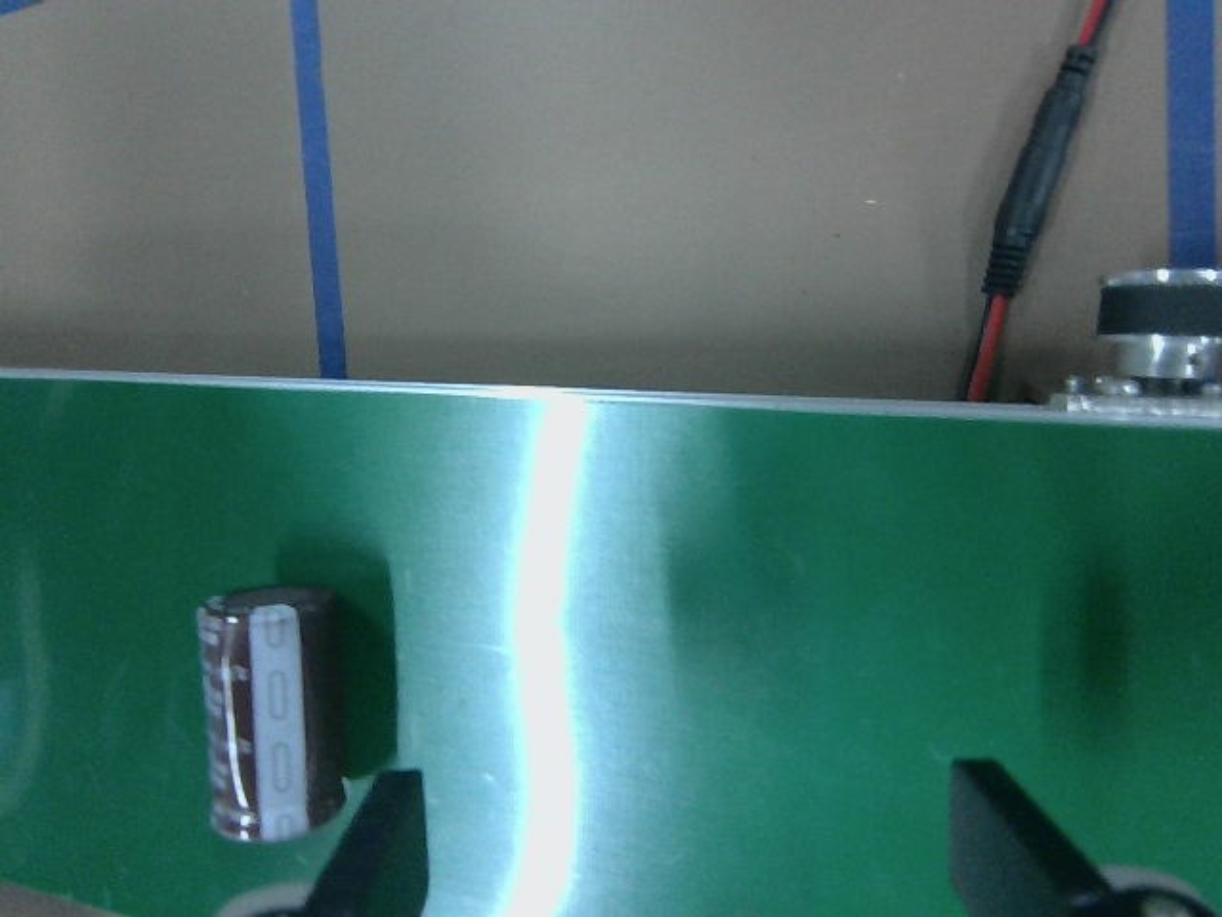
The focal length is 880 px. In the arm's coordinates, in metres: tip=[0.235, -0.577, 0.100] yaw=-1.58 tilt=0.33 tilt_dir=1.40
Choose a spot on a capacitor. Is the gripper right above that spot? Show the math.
Capacitor: pixel (270, 640)
Where the gripper would land: (716, 731)
Error right in the picture: about -0.097 m
Error up in the picture: about 0.017 m
Picture right, in the arm's axes = (cos(yaw), sin(yaw)) = (cos(-1.58), sin(-1.58)) = (-0.009, -1.000)
Picture up, in the arm's axes = (-sin(yaw), cos(yaw)) = (1.000, -0.009)
Move = error right * picture right + error up * picture up = -0.097 * (-0.009, -1.000) + 0.017 * (1.000, -0.009) = (0.018, 0.097) m
New position = tip + move = (0.235, -0.577) + (0.018, 0.097) = (0.253, -0.480) m
Distance to move = sqrt(0.018^2 + 0.097^2) = 0.099 m
Lined up (within 0.02 m)? 0.099 >= 0.02, so no
